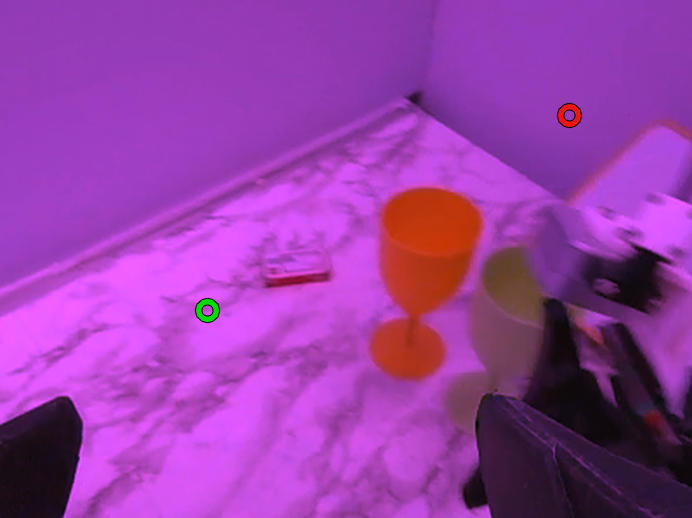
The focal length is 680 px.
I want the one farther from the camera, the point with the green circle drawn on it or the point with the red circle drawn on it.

the point with the red circle drawn on it

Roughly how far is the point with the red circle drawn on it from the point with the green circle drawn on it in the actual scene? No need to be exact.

49cm

